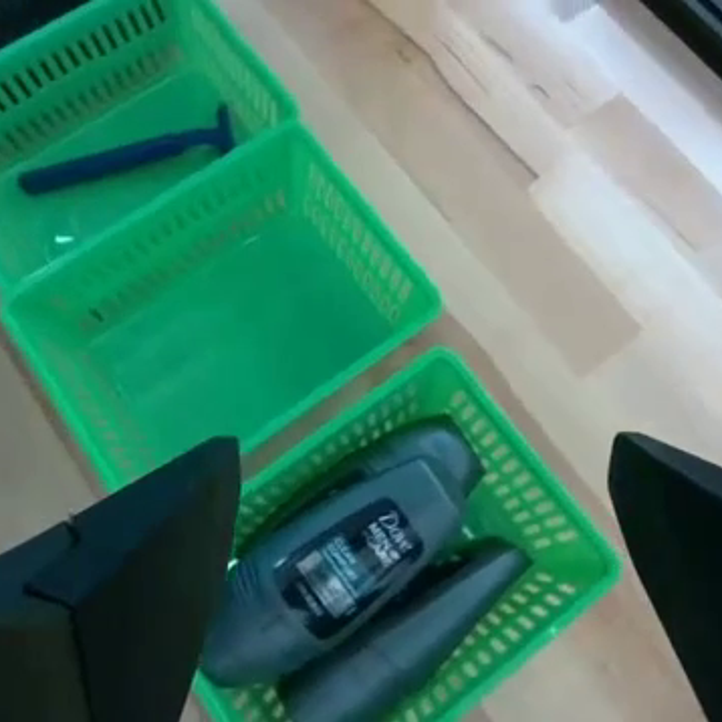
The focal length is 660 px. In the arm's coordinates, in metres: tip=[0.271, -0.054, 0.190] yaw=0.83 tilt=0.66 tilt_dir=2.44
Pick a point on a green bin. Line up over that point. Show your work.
Green bin: at (527, 513)
Going straight down, the gripper lands at: (421, 524)
Offset right in the picture ≈ 0.044 m
Offset up in the picture ≈ 0.007 m
Picture right, in the arm's axes = (cos(yaw), sin(yaw)) = (cos(0.83), sin(0.83)) = (0.675, 0.738)
Picture up, in the arm's axes = (-sin(yaw), cos(yaw)) = (-0.738, 0.675)
Move = offset right × picture right + offset up × picture up = 0.044 × (0.675, 0.738) + 0.007 × (-0.738, 0.675) = (0.025, 0.037) m
Goal = tip + move = (0.271, -0.054) + (0.025, 0.037) = (0.296, -0.017) m
Distance to move = √(0.025² + 0.037²) = 0.045 m
Lined up before moving (within 0.02 m)? 0.045 ≥ 0.02, so no
